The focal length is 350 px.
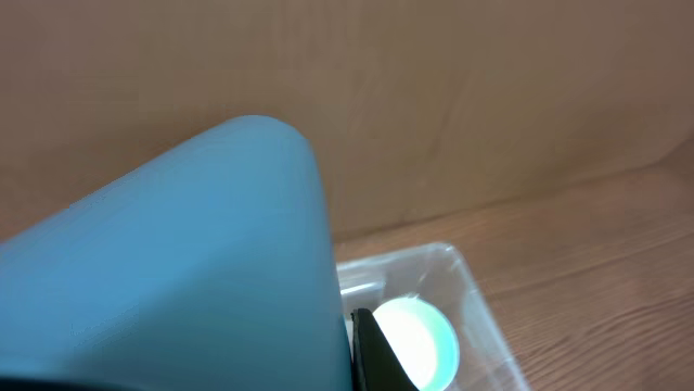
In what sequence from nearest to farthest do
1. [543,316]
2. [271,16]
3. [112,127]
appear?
[271,16] < [112,127] < [543,316]

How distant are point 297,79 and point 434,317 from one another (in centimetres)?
35.2

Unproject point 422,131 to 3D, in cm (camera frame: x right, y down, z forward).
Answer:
(9.1, -8.0, 43.5)

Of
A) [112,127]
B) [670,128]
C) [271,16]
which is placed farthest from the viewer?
[670,128]

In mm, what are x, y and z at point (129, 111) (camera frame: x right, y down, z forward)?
(-177, -69, 282)

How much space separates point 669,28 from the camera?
422 millimetres

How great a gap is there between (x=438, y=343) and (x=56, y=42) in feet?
1.614

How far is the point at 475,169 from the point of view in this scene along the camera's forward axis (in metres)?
0.558

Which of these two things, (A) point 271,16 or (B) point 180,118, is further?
(B) point 180,118

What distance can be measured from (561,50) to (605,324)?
1.449 feet

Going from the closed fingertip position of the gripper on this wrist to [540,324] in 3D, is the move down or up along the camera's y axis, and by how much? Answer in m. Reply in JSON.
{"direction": "down", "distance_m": 0.167}

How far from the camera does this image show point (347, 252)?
0.593 metres

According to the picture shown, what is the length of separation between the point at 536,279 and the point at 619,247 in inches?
8.14

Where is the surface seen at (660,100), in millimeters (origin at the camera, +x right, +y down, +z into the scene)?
(511, -157, 570)

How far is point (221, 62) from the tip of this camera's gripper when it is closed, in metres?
0.246

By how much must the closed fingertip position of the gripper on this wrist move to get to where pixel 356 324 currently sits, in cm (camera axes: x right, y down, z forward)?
(0.3, -0.4, -1.4)

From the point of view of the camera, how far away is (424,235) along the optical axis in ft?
2.068

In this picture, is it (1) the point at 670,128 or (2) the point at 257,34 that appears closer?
(2) the point at 257,34

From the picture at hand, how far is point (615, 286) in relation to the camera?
0.606 metres

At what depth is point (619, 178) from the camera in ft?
2.545

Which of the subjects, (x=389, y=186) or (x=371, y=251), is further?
(x=371, y=251)

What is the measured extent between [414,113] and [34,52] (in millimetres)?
330

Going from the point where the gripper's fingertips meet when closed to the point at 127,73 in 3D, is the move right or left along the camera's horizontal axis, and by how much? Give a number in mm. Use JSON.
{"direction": "left", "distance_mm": 162}

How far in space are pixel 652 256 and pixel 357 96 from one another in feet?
2.200

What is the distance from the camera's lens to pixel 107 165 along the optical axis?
31.9 cm

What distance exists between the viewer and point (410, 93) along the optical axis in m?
0.374

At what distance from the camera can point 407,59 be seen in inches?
13.08
